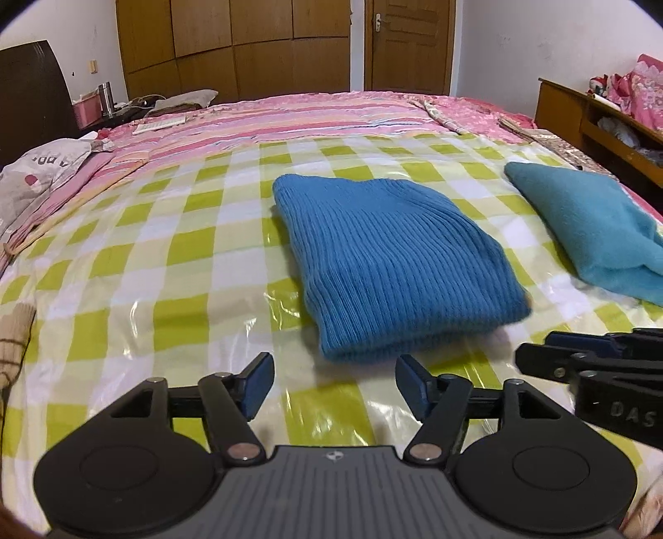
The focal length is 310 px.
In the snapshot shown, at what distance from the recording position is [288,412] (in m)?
0.20

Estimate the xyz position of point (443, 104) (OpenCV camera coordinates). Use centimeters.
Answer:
(43.0, -72.1, 100.5)

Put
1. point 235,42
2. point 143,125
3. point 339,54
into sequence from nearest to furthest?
point 143,125, point 235,42, point 339,54

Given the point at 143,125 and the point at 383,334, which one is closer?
the point at 383,334

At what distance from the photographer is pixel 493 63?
6.218 ft

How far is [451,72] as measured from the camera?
242.4 cm

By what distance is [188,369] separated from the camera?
22.3cm

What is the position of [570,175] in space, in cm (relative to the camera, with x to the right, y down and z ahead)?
(36.3, -17.3, 34.6)

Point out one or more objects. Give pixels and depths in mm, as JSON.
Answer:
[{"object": "ribbed knit blue sweater", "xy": [394, 265], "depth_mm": 216}]

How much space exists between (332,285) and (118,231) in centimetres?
34.3

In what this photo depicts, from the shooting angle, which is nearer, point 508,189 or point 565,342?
point 565,342

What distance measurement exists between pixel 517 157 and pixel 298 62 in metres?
1.94

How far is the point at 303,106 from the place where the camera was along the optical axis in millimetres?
854

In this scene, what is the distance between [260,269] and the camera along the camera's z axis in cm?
29.7

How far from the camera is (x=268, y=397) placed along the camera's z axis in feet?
0.68

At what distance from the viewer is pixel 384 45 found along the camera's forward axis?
2.17 meters

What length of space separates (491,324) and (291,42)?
91.59 inches

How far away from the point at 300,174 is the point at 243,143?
27.2cm
